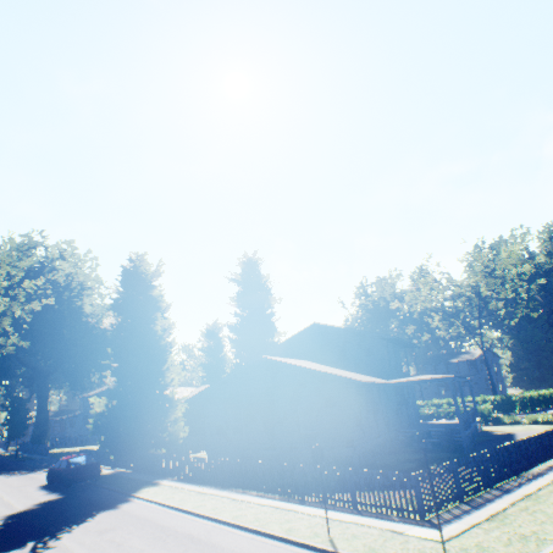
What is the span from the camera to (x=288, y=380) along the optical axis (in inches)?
956

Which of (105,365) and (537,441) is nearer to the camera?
(537,441)

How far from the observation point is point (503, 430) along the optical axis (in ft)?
112

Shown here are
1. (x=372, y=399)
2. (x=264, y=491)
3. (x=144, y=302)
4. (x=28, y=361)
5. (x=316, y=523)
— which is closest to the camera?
(x=316, y=523)

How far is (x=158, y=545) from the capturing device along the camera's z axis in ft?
37.0

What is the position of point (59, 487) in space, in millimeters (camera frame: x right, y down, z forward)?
(-13078, 12817, 22506)

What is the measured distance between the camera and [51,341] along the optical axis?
49.5 metres

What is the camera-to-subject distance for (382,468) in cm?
2098

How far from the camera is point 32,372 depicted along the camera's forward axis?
5935cm

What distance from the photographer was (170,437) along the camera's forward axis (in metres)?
25.8

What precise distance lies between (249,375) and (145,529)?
13119 millimetres

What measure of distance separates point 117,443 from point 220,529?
15.9m

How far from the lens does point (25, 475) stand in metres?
29.3

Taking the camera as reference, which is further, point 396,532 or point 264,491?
point 264,491

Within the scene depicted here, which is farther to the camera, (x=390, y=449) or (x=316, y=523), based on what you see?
(x=390, y=449)

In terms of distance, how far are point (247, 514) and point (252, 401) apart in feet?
38.2

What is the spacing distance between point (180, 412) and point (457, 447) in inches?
738

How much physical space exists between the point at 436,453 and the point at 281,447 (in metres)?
9.49

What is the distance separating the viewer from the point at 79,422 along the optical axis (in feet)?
241

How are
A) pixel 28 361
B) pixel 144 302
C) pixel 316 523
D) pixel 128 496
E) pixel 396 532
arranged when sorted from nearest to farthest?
pixel 396 532
pixel 316 523
pixel 128 496
pixel 144 302
pixel 28 361

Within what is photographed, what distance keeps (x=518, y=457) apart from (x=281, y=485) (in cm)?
1014

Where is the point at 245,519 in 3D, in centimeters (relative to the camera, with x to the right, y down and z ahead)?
(-106, 816, 1291)

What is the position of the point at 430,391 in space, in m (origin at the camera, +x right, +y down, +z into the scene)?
(30.62, 23.69, 81.07)
